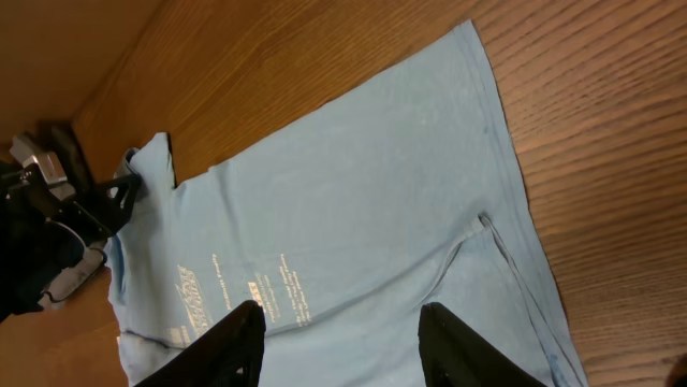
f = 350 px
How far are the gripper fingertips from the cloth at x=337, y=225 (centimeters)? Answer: 26.8 centimeters
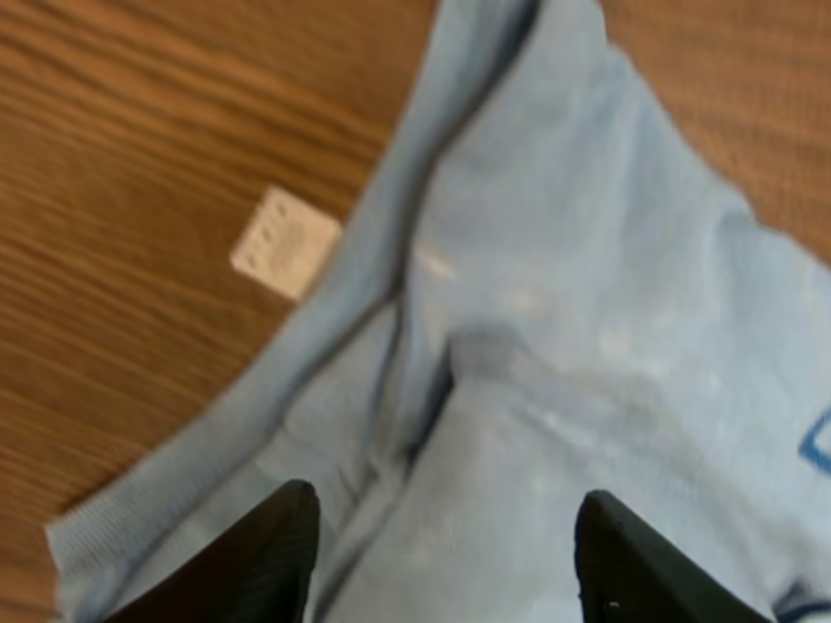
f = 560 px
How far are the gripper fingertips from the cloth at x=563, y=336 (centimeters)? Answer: 8.4 centimeters
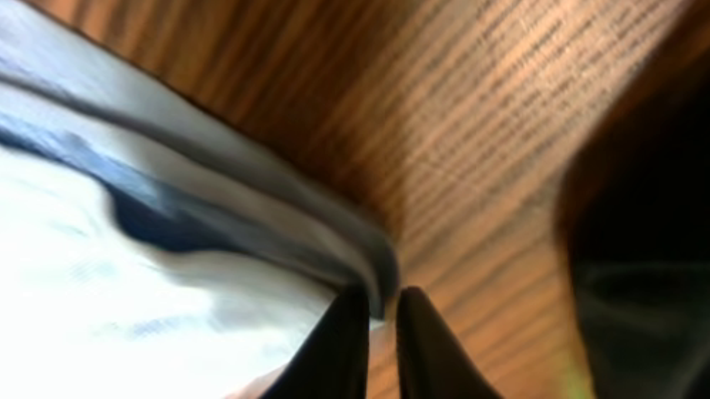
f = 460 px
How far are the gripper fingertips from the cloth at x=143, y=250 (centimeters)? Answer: 5.0 centimeters
